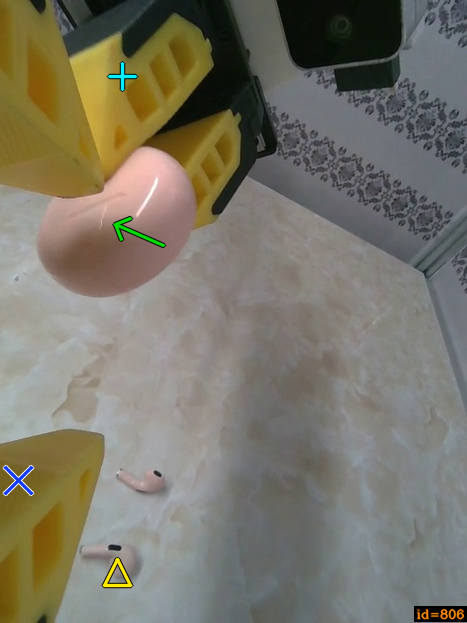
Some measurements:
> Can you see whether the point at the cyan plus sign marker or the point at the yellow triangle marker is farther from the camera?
The point at the yellow triangle marker
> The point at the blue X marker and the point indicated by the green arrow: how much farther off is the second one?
1 inch
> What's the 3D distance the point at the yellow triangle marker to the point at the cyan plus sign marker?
10 inches
